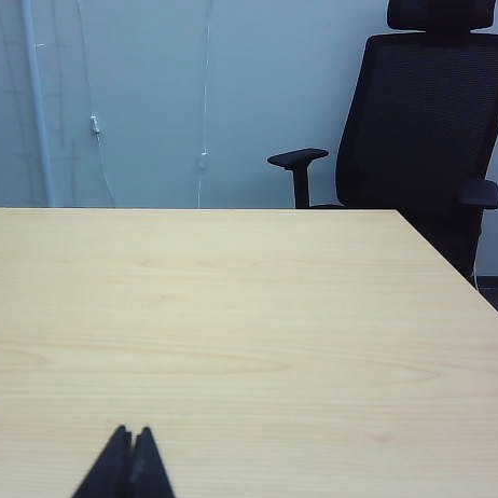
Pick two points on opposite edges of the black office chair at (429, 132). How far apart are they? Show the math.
Real size ≈ 45.4 cm
Opposite edges: (348, 121), (494, 141)
Apparent size = √((494 − 348)² + (141 − 121)²) = 147 px
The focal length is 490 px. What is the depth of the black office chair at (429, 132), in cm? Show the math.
Distance = focal length × real size / apparent size = 490 × 45.4 / 147 = 151.3 cm
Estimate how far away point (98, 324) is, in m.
0.456
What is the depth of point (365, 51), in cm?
167.1
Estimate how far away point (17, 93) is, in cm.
191.1
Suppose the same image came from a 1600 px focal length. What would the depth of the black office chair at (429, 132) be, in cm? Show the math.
Distance = focal length × real size / apparent size = 1600 × 45.4 / 147 = 494.1 cm
